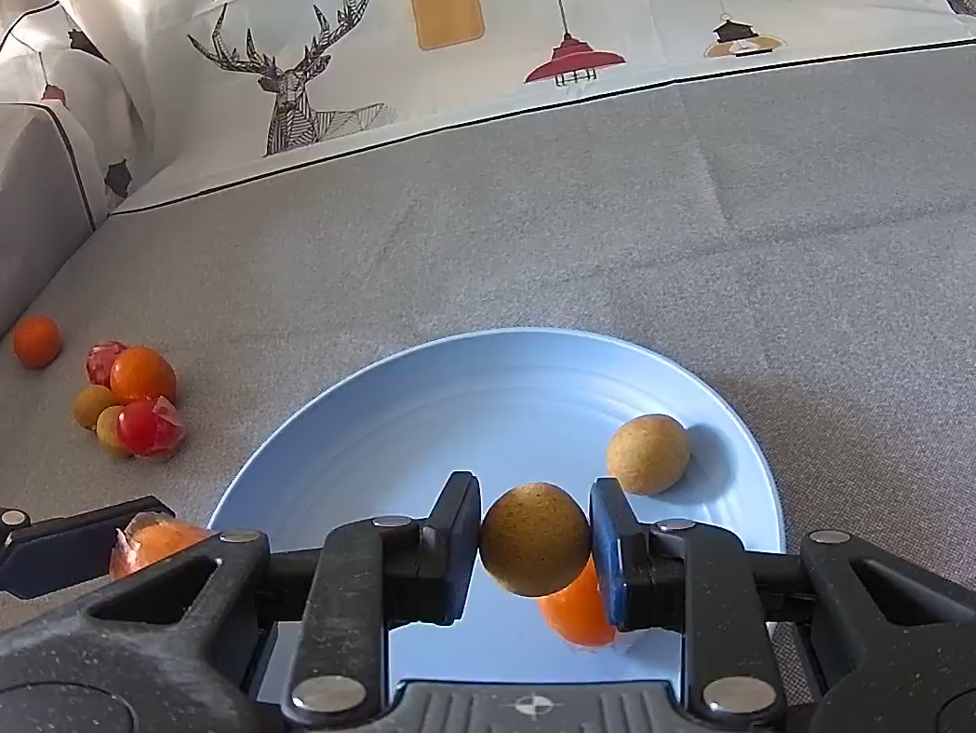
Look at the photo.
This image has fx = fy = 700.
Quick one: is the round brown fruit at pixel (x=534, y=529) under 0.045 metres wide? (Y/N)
Y
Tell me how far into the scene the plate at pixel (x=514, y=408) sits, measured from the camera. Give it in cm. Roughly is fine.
27 centimetres
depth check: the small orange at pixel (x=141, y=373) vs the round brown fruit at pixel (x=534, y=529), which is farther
the small orange
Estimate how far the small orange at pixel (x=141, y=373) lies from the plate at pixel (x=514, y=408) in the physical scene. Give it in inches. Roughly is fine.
8 inches
